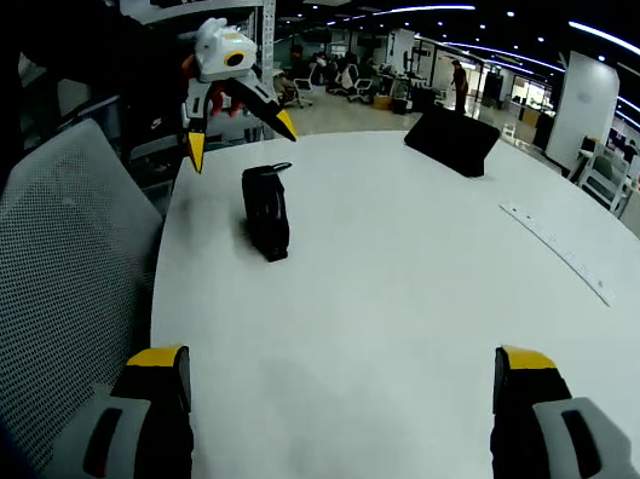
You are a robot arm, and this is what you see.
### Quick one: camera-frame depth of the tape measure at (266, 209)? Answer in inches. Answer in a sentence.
The distance between the lens and the tape measure at (266, 209) is 11.2 inches.

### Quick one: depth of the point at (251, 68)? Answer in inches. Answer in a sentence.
The distance between the lens and the point at (251, 68) is 11.4 inches.

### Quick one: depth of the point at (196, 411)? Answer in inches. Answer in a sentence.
The distance between the lens and the point at (196, 411) is 6.2 inches.

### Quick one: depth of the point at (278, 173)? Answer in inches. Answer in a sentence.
The distance between the lens and the point at (278, 173) is 18.7 inches.

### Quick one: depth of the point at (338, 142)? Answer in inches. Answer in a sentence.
The distance between the lens and the point at (338, 142) is 24.6 inches.

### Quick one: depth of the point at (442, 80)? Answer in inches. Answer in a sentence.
The distance between the lens and the point at (442, 80) is 182.7 inches.

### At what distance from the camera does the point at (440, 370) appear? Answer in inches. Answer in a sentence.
Judging by eye, the point at (440, 370) is 7.5 inches from the camera.

